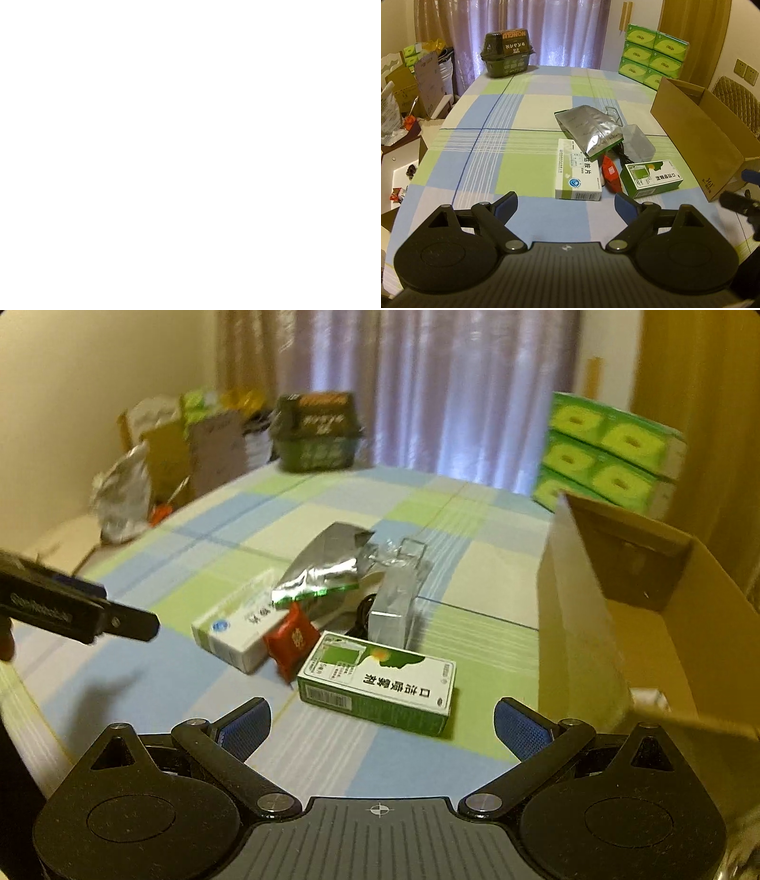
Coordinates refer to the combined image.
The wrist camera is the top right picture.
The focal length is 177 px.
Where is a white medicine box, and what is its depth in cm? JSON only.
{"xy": [578, 175], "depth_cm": 27.9}
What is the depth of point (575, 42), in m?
1.347
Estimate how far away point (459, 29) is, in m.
1.047
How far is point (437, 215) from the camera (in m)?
0.071
